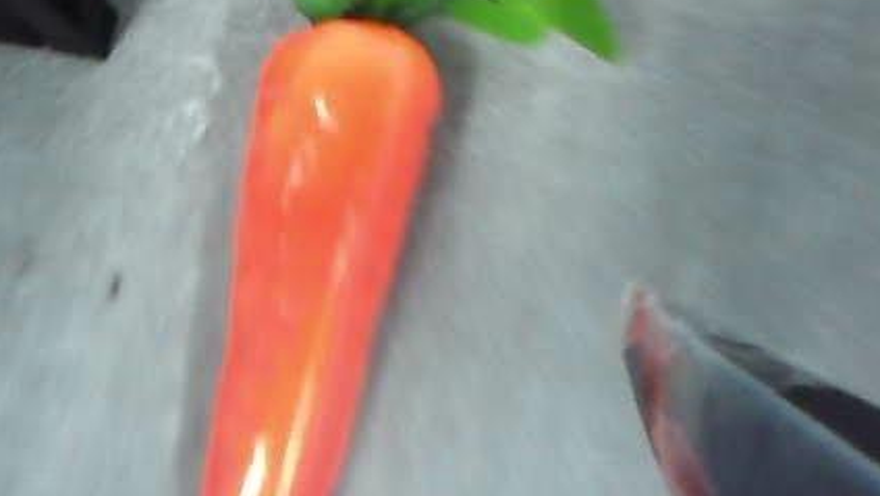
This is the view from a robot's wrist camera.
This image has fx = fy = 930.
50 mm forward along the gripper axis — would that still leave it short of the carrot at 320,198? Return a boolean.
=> true
